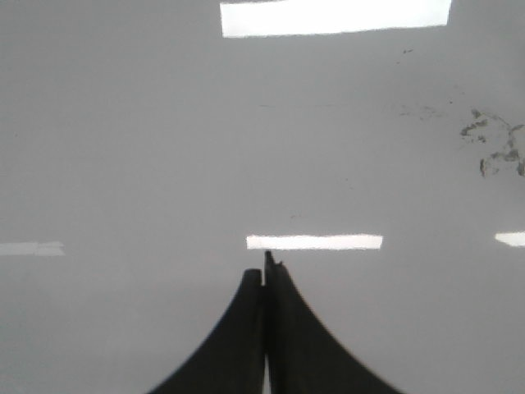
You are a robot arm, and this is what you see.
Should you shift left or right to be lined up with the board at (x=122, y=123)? Left
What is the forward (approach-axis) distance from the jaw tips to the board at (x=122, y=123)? 0.255 m
